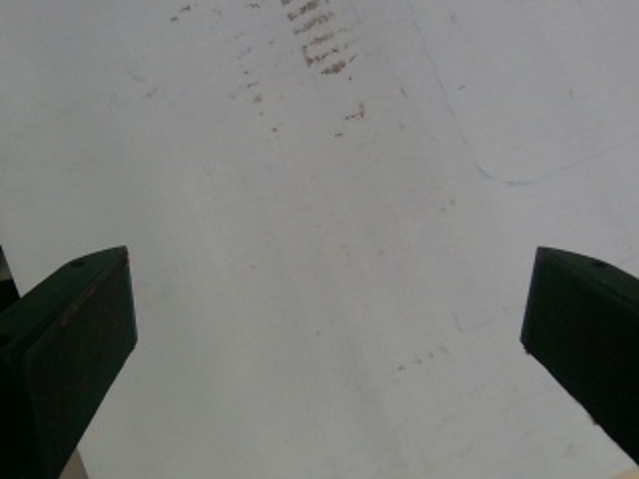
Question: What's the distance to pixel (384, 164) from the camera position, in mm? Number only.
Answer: 288

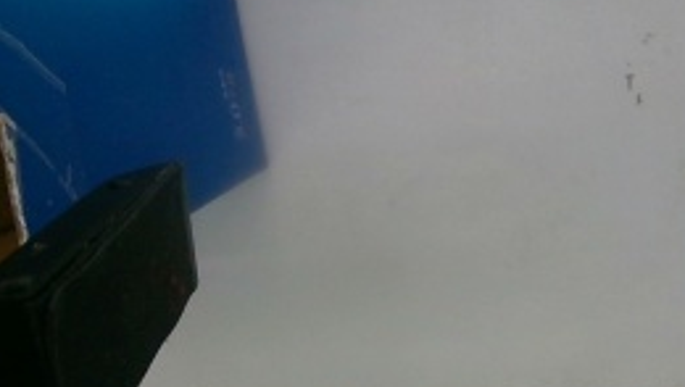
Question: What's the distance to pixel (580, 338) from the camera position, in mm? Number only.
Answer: 293

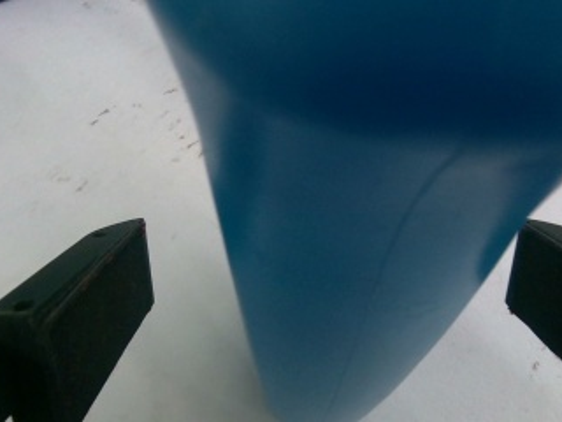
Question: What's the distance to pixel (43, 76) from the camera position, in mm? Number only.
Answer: 272

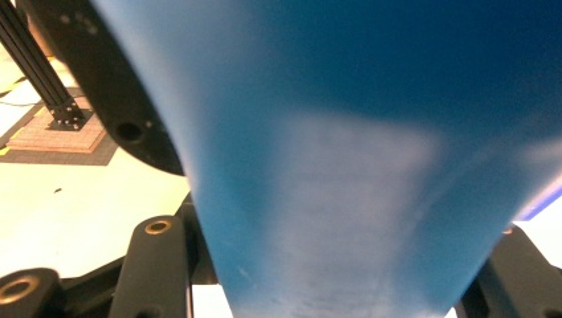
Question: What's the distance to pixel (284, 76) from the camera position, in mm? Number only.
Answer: 39

